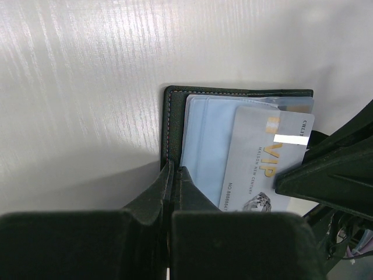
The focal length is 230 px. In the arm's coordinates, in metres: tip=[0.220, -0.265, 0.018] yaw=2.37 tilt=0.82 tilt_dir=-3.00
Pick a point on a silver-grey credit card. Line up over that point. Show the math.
Silver-grey credit card: pixel (265, 164)
Spot straight below the gripper: (173, 168)
Error right in the image ~ 0.058 m
Error up in the image ~ 0.001 m
Image right, in the arm's axes = (cos(yaw), sin(yaw)) = (cos(2.37), sin(2.37)) = (-0.717, 0.697)
Image up, in the arm's axes = (-sin(yaw), cos(yaw)) = (-0.697, -0.717)
Move = error right * image right + error up * image up = 0.058 * (-0.717, 0.697) + 0.001 * (-0.697, -0.717) = (-0.042, 0.040) m
Goal = tip + move = (0.220, -0.265) + (-0.042, 0.040) = (0.178, -0.225) m
Length of the move = sqrt((-0.042)**2 + 0.040**2) = 0.058 m
Lined up before the move (within 0.02 m)? 0.058 >= 0.02, so no
